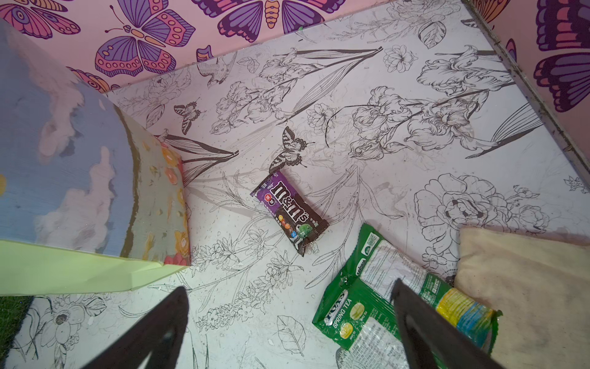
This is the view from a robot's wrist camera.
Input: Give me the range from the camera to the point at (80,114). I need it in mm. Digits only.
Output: 204
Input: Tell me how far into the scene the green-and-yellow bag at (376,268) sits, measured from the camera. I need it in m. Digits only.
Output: 0.247
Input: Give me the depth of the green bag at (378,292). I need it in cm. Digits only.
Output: 23.3
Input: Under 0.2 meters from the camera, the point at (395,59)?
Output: No
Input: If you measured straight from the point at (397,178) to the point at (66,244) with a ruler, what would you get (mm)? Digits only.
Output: 380
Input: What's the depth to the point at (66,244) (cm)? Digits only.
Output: 18.1
